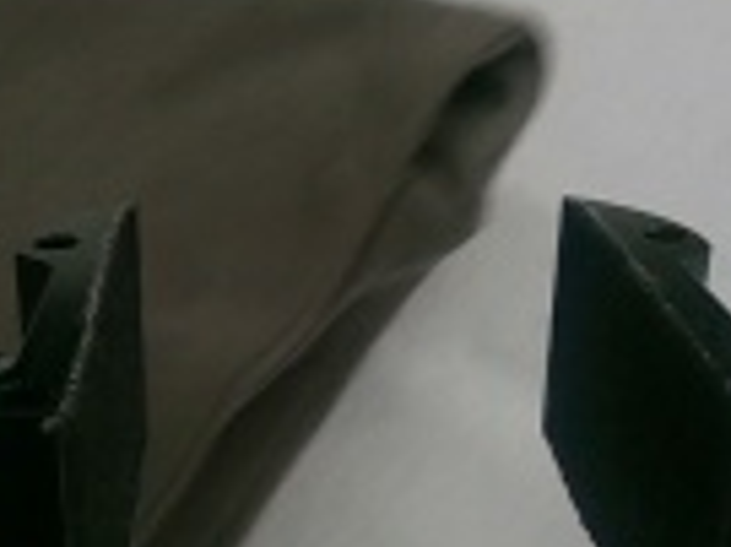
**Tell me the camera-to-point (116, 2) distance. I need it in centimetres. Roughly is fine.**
21 centimetres

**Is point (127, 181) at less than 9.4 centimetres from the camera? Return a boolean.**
False

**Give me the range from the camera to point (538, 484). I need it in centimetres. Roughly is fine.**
16 centimetres

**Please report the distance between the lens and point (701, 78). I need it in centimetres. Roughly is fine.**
22 centimetres

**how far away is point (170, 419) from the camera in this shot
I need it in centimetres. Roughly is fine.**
16 centimetres

